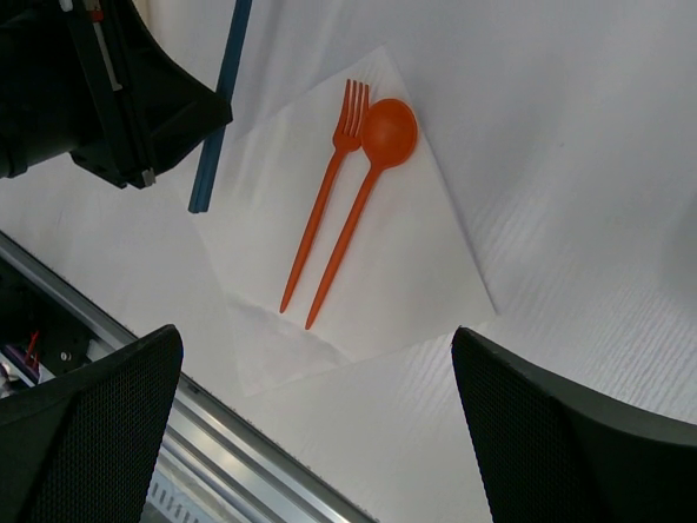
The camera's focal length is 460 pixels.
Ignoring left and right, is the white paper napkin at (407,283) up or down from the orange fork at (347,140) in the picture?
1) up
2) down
2)
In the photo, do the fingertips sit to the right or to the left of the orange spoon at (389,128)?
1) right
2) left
2)
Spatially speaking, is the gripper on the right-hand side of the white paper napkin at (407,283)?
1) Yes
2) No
2)
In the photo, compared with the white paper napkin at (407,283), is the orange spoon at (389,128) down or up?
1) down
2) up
2)
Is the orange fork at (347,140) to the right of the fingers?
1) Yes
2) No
1)
